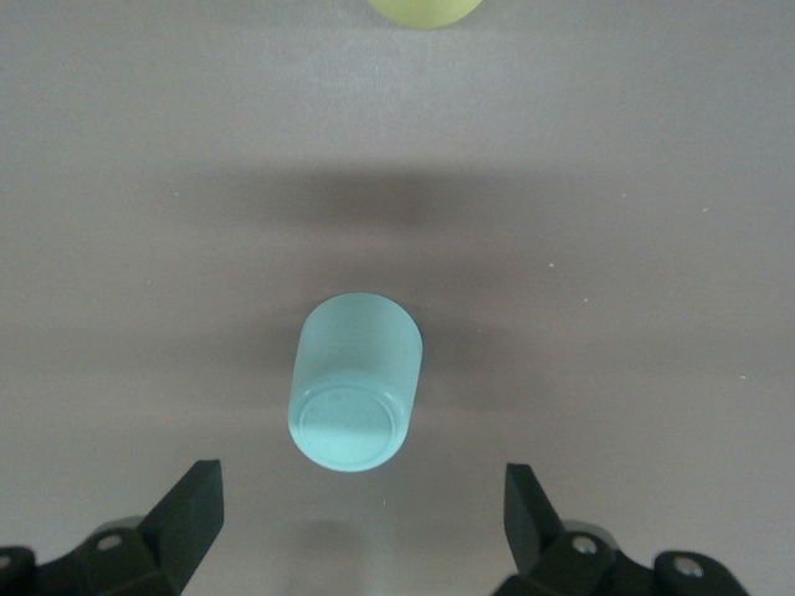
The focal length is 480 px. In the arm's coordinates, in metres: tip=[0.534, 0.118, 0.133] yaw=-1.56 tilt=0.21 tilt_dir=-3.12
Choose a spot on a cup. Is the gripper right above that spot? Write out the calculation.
Cup: at (350, 384)
Going straight down, the gripper lands at: (374, 392)
Error right in the image ≈ -0.011 m
Error up in the image ≈ 0.004 m
Image right, in the arm's axes = (cos(yaw), sin(yaw)) = (cos(-1.56), sin(-1.56)) = (0.011, -1.000)
Image up, in the arm's axes = (-sin(yaw), cos(yaw)) = (1.000, 0.011)
Move = error right × image right + error up × image up = -0.011 × (0.011, -1.000) + 0.004 × (1.000, 0.011) = (0.004, 0.011) m
New position = tip + move = (0.534, 0.118) + (0.004, 0.011) = (0.538, 0.129) m
Length of the move = √(0.004² + 0.011²) = 0.012 m
Lined up (within 0.02 m)? 0.012 < 0.02, so yes
